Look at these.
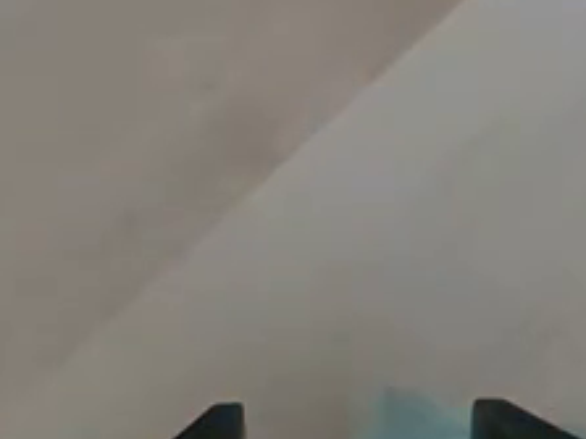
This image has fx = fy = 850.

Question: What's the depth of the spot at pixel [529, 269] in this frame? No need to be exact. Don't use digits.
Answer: Fourteen centimetres

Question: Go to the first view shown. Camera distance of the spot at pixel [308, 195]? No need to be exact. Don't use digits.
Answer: Fourteen centimetres

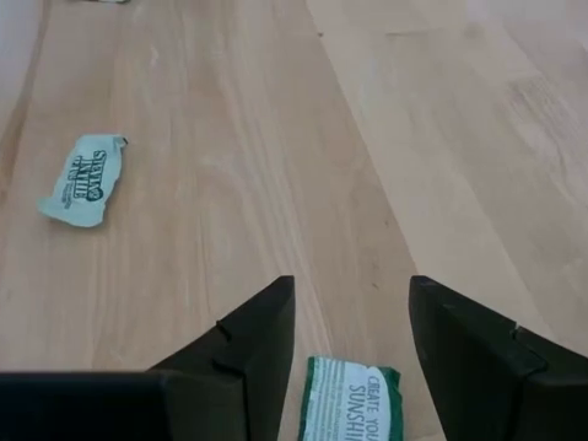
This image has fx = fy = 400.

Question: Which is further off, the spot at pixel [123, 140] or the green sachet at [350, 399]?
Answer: The spot at pixel [123, 140]

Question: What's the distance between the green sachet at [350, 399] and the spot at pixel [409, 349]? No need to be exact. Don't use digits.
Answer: Three centimetres

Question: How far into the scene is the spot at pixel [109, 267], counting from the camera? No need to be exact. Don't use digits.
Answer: Eighteen centimetres

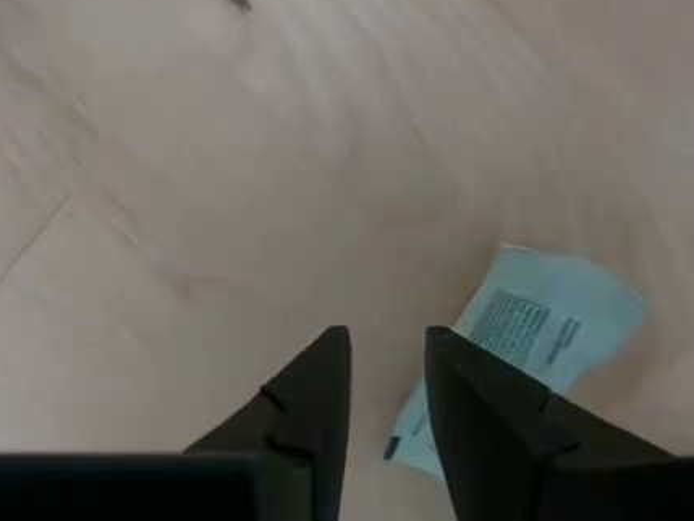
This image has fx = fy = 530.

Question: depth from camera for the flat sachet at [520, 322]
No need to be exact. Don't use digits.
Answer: Twelve centimetres

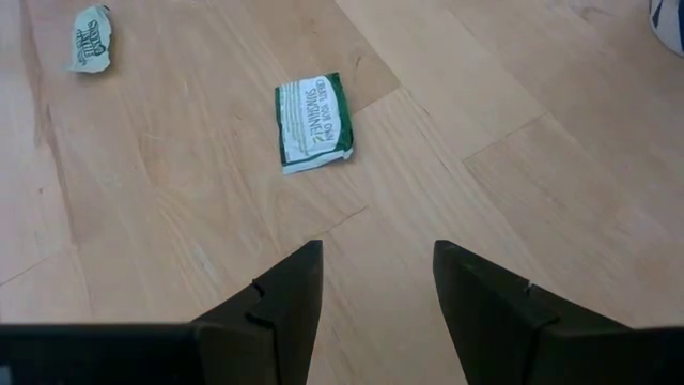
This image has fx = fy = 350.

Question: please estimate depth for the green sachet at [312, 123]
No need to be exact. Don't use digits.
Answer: Seventeen centimetres

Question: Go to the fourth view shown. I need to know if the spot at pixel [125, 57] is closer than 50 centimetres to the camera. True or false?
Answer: True

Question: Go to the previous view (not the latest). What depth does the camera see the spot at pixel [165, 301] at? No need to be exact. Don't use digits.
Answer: Twelve centimetres

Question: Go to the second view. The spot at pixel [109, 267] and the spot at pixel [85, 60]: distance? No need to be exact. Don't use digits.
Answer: Sixteen centimetres

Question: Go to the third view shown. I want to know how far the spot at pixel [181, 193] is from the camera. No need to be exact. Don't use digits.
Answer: Twelve centimetres

